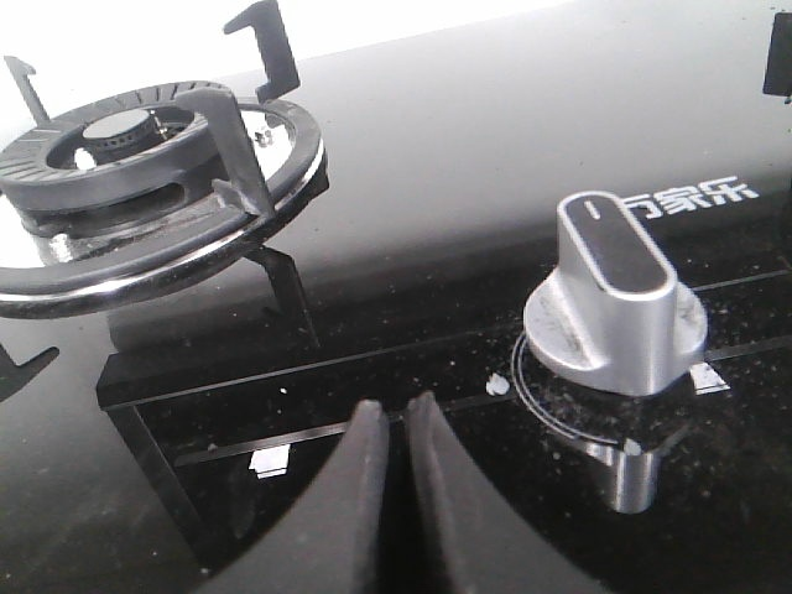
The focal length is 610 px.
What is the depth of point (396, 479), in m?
0.091
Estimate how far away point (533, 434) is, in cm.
14.4
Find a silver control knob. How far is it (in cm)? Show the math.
Position in the image: (614, 324)
Edges: (559, 253), (664, 389)
Size in the image = √((664 − 559)² + (389 − 253)²) = 172 px
Physical size ≈ 4.0 cm
Depth = focal length × physical size ÷ size in the image = 610 × 4.0 ÷ 172 = 14.2 cm
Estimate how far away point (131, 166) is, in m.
0.250
